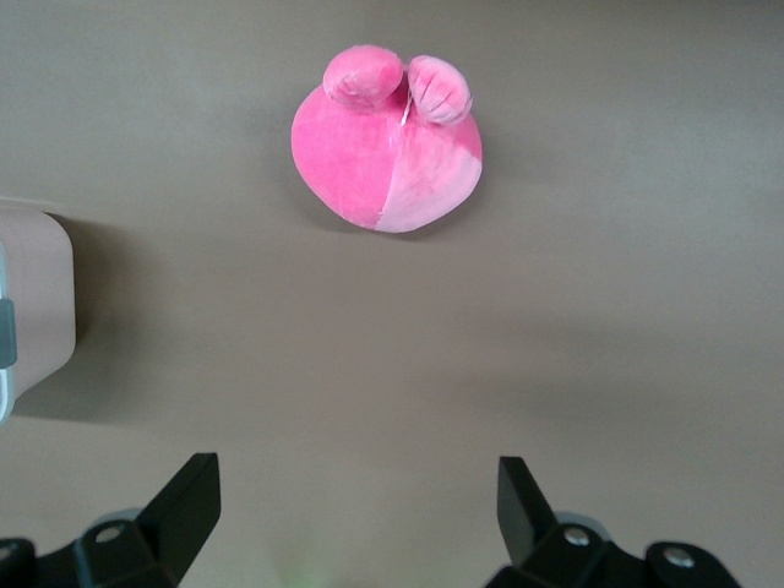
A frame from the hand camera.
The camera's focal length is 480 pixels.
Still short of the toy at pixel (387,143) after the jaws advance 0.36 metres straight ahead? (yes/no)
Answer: No.
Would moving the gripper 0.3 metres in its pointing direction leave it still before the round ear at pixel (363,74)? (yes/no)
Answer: No.
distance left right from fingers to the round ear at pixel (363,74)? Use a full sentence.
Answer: The left-right offset of the round ear at pixel (363,74) with respect to the end effector is 0.010 metres left.
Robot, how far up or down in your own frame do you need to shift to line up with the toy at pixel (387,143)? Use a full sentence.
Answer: To bring the jaws onto the toy at pixel (387,143) vertically in the wrist view, the gripper should travel 0.157 metres up.
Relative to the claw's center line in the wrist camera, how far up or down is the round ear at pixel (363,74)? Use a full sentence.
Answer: In gripper coordinates, the vertical delta from the gripper's pointing axis to the round ear at pixel (363,74) is 0.195 metres up.
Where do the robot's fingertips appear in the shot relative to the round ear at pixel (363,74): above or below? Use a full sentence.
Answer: In the shot, the robot's fingertips are below the round ear at pixel (363,74).
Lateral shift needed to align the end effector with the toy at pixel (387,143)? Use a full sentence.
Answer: The lateral shift required before the jaws line up with the toy at pixel (387,143) is 0.007 metres right.
